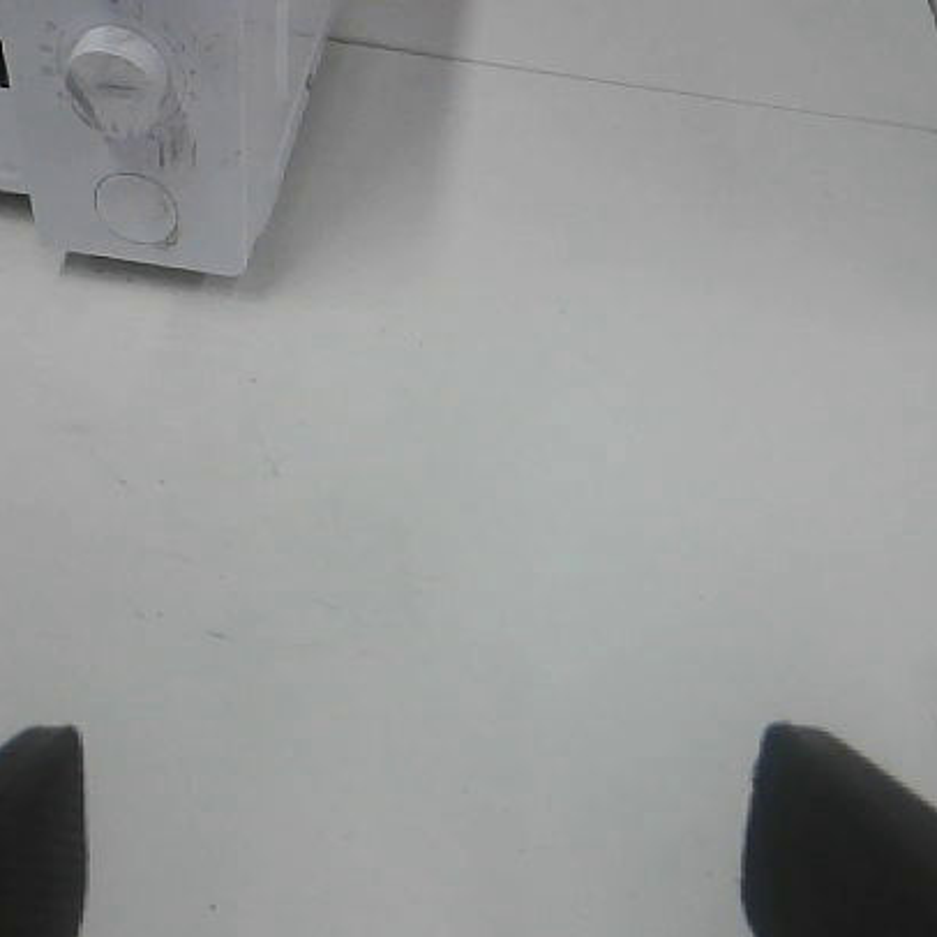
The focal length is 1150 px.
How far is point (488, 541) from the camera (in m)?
0.457
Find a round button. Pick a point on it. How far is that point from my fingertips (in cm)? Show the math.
Where the fingertips would meet: at (423, 810), depth: about 12.0 cm
Round button: at (137, 208), depth: about 49.3 cm
Forward = object depth - fingertip depth = 49.3 - 12.0 = 37.3 cm
Right of the fingertips: about -12.1 cm
Down from the fingertips: about -16.0 cm
Straight-line distance = sqrt(forward^2 + right^2 + down^2) = sqrt(37.3^2 + (-12.1)^2 + (-16.0)^2) = 42.4 cm
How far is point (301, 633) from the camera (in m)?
0.421
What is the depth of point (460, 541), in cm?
45.6
